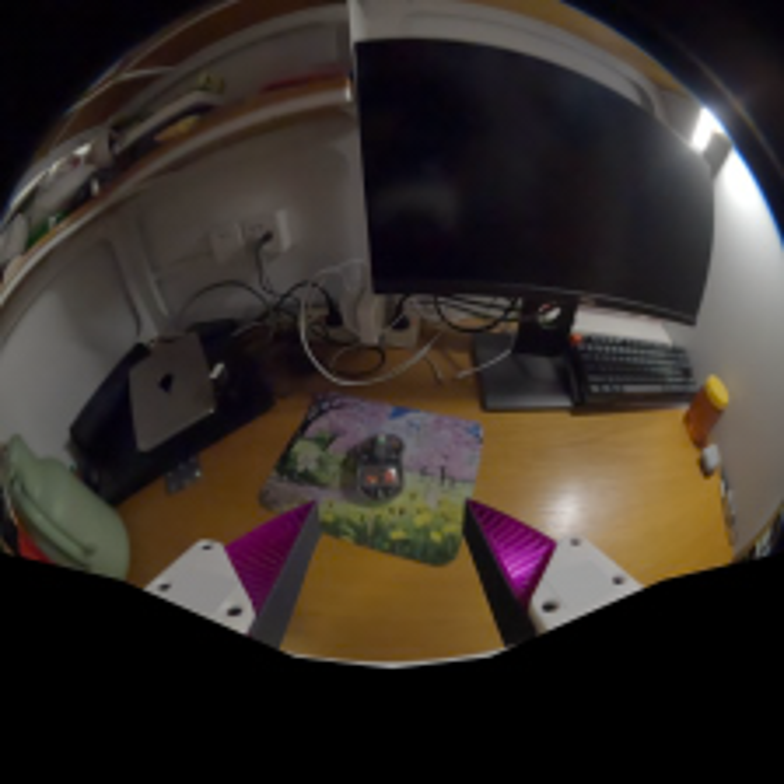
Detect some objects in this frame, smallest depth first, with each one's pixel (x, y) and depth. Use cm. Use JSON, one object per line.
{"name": "small white object", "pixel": [575, 582], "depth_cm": 6.9}
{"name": "small white object", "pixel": [204, 582], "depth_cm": 7.0}
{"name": "colorful floral mouse pad", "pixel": [425, 519], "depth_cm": 34.1}
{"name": "black computer mouse", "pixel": [379, 460], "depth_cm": 36.6}
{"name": "black keyboard", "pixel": [610, 372], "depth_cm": 41.6}
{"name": "white wall socket", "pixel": [260, 225], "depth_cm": 49.5}
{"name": "small white object", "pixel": [225, 239], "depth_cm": 50.9}

